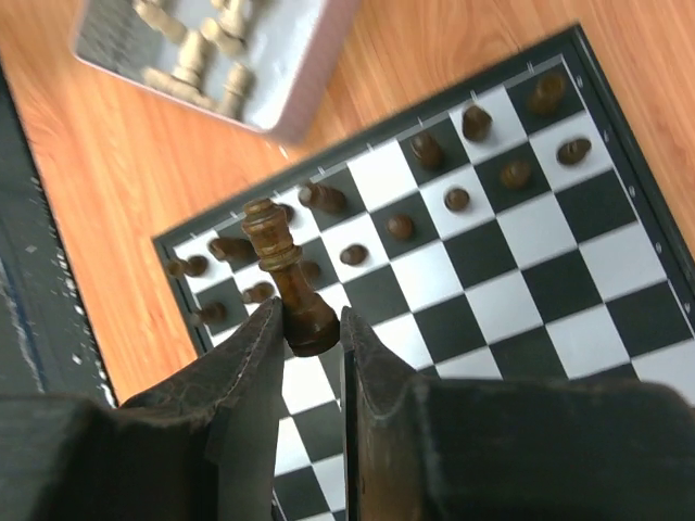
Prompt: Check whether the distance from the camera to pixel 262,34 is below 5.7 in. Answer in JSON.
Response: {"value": false}

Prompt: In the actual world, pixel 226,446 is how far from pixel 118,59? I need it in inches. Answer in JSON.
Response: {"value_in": 15.0}

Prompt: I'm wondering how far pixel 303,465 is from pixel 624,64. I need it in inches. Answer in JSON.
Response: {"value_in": 13.1}

